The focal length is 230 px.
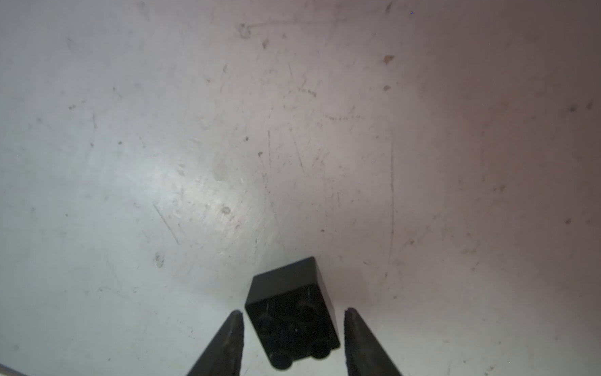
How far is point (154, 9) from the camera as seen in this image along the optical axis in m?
0.086

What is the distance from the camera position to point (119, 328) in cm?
11.8

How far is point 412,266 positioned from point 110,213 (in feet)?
0.474

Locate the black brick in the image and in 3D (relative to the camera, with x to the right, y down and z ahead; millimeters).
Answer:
[291, 295], at (-4, 40, 89)

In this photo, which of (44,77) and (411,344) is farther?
(411,344)

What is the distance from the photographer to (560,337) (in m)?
0.118

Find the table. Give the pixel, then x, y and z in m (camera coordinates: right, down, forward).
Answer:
(192, 130), at (-0.046, -0.022, 0.096)

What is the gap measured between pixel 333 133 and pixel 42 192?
13.4 centimetres

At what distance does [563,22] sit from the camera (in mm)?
88

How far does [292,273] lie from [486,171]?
9.4 cm

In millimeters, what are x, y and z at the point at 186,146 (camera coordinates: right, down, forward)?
(-49, -17, 97)

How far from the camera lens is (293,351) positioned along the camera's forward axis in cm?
9.2

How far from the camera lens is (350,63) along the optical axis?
91mm

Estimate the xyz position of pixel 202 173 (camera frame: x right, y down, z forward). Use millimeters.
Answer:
(-44, -6, 100)

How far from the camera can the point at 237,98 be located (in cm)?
9.3

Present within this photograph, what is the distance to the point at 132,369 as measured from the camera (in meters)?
0.124

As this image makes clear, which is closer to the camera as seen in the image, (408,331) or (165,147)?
(165,147)

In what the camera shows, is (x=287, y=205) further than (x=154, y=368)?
No

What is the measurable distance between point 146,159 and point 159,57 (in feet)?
0.129
